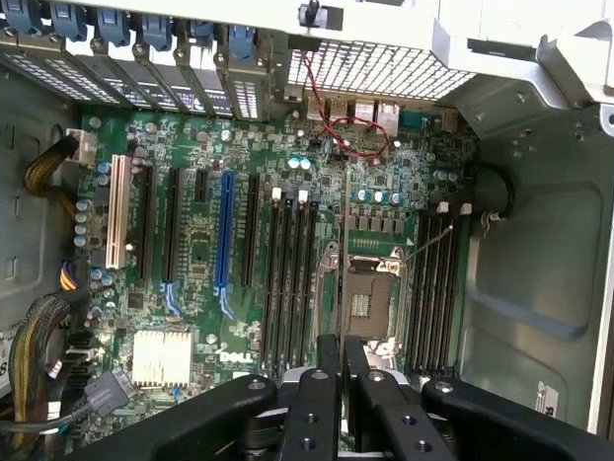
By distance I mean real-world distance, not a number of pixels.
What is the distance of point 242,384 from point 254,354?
9.14 inches

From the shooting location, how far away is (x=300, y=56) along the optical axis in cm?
21.2

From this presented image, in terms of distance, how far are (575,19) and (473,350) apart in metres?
0.323

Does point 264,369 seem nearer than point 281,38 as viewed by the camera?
No

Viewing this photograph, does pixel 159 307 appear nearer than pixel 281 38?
No

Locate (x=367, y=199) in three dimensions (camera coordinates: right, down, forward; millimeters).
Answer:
(51, -26, 328)

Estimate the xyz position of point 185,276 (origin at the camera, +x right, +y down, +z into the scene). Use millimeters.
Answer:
(-99, 38, 316)

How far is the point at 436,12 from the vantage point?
1.139ft

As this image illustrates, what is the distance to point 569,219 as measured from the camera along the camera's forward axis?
9.20 inches

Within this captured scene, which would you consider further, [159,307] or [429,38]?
[159,307]

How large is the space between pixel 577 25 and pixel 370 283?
0.314 meters

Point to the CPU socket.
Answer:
(367, 301)

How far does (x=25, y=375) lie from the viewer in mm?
229

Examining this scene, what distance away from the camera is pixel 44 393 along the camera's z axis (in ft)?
0.799

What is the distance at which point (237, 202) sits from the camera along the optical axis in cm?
31.8

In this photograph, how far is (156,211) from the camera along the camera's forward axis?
1.019 feet

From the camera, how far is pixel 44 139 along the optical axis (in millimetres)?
273

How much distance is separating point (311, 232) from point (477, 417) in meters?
0.238
